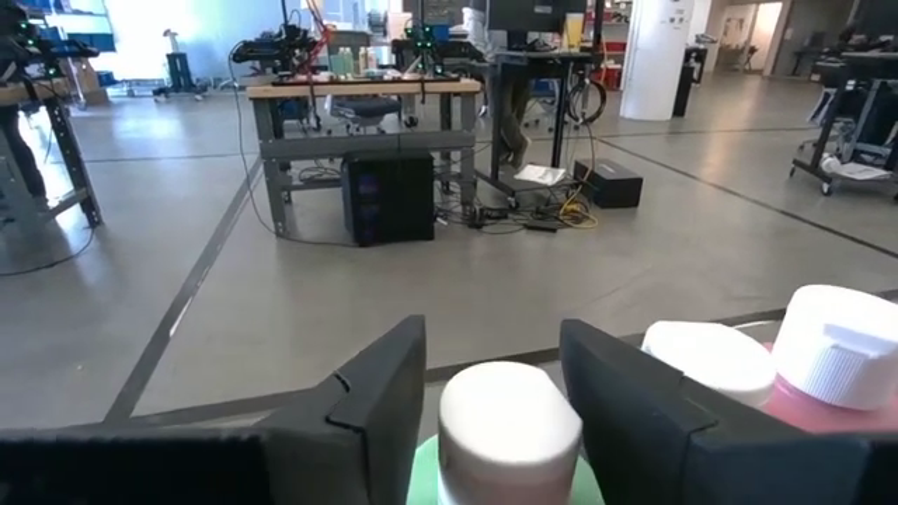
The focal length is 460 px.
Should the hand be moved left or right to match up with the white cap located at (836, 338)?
Right
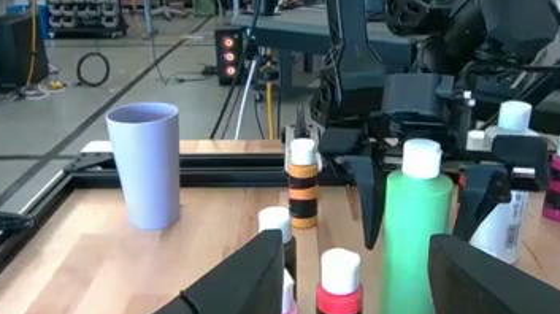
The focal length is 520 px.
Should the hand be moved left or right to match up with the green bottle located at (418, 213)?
Right
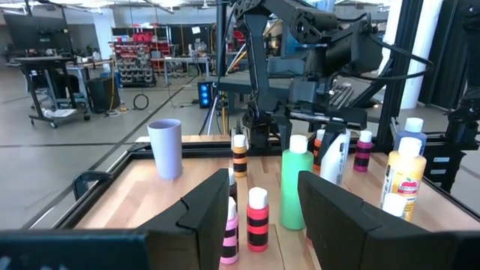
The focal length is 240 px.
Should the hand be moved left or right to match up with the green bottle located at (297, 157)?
Right
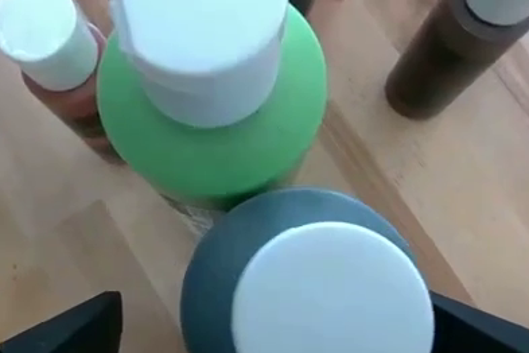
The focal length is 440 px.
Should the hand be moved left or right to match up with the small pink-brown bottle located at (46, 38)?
Left
